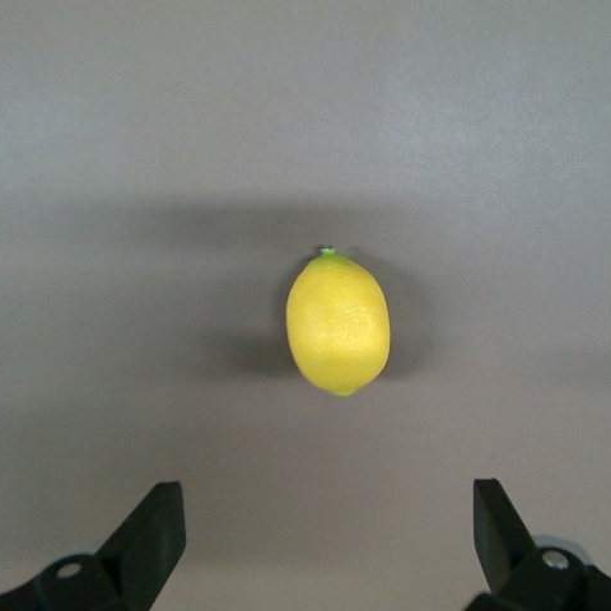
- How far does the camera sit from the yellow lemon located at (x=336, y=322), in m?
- 0.289 metres
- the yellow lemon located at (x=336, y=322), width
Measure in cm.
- 6.2 centimetres
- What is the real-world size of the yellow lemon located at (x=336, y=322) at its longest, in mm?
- 89 millimetres
